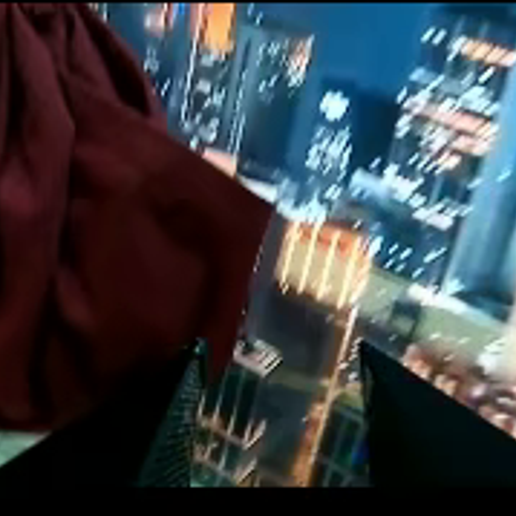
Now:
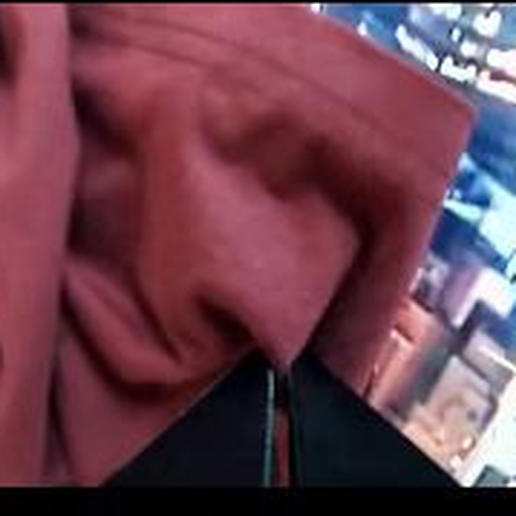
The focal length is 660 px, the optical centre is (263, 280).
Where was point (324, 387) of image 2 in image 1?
on the gripper
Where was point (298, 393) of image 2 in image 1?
on the gripper
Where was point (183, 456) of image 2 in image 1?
on the gripper
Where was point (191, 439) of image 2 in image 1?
on the gripper
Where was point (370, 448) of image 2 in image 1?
on the gripper
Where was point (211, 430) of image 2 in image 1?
on the gripper
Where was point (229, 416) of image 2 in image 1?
on the gripper
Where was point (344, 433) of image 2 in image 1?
on the gripper
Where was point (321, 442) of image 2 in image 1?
on the gripper
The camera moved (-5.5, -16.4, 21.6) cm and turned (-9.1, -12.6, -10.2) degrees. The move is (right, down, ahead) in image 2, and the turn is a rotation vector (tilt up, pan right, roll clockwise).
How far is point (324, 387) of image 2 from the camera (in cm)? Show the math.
Match in image 1: it moves with the camera, so can't triangulate
Estimated depth: about 13.5 cm
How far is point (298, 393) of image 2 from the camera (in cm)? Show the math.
Match in image 1: it moves with the camera, so can't triangulate
Estimated depth: about 13.1 cm
